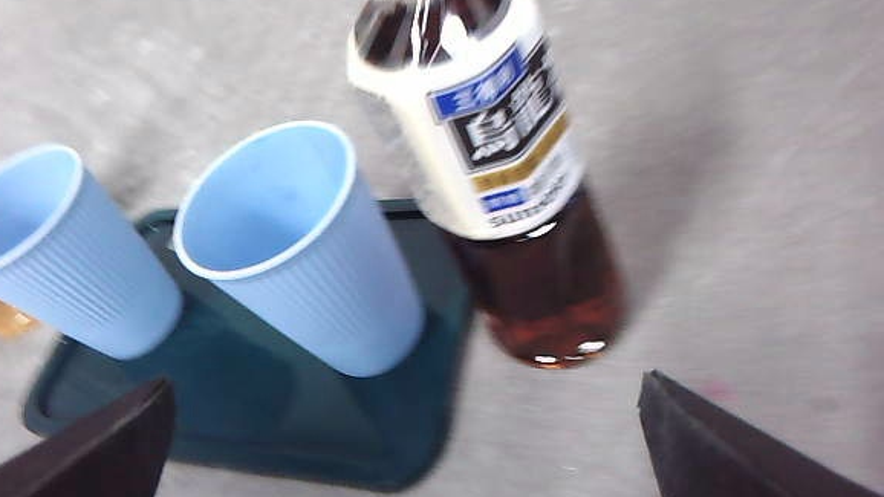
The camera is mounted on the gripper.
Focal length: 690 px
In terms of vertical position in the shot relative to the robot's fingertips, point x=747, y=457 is further down.
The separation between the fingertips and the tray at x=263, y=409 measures 23.8cm.
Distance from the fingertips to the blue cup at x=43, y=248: 26.3cm.
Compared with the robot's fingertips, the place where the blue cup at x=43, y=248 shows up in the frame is higher.
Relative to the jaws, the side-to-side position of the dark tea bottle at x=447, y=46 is 1.0cm right.
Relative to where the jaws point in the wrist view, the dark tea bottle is 5.2cm up.
